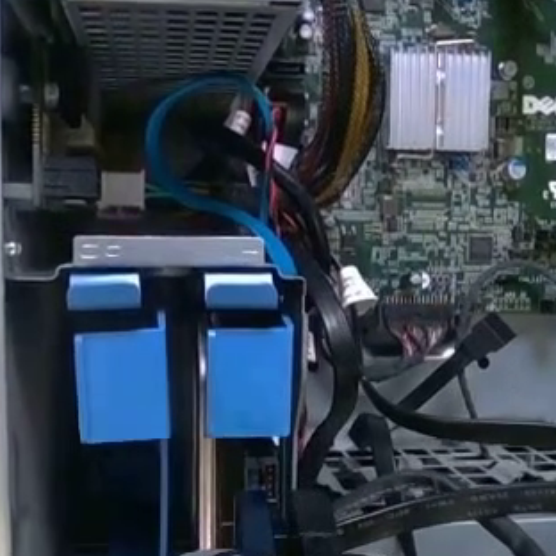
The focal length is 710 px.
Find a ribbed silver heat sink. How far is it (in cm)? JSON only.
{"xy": [437, 102], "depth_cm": 29.5}
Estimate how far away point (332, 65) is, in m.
0.224
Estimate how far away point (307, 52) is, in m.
0.286
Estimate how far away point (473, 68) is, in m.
0.292
